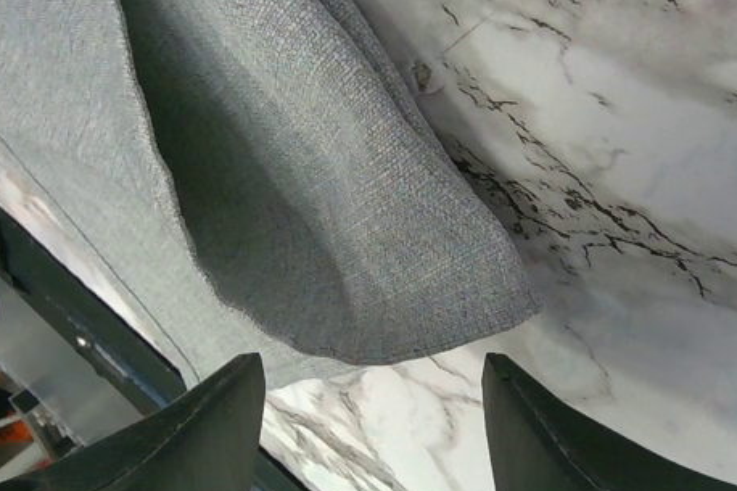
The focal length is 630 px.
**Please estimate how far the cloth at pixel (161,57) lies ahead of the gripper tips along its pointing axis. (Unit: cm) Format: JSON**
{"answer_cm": 8.3}

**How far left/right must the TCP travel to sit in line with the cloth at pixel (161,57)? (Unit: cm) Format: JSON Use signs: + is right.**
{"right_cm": -6.0}

